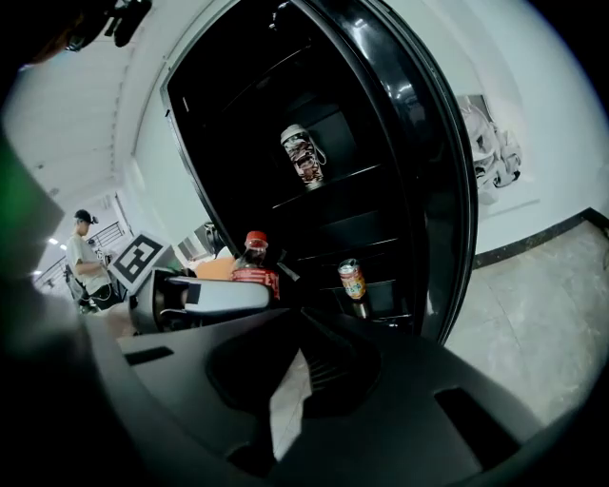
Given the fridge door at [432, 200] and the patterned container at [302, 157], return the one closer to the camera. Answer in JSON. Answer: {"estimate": "fridge door"}
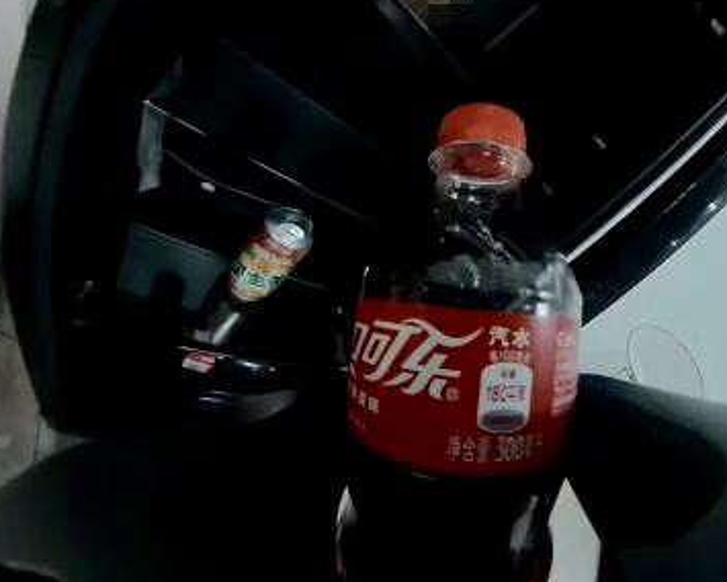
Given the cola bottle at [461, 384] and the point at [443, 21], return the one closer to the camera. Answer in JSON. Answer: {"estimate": "cola bottle at [461, 384]"}
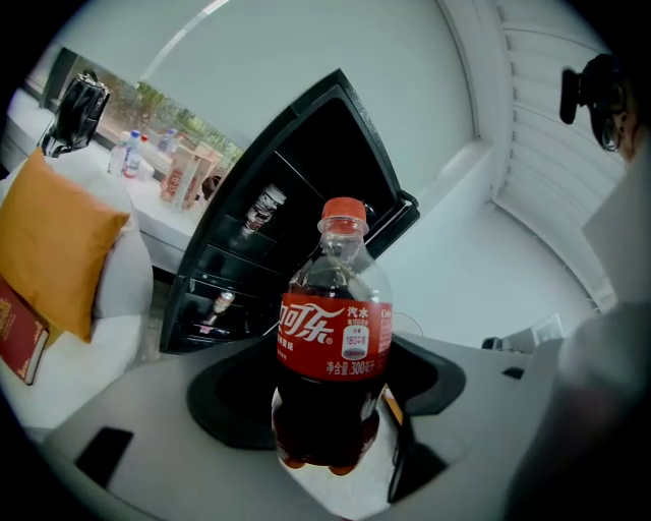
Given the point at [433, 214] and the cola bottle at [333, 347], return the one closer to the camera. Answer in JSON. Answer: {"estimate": "cola bottle at [333, 347]"}
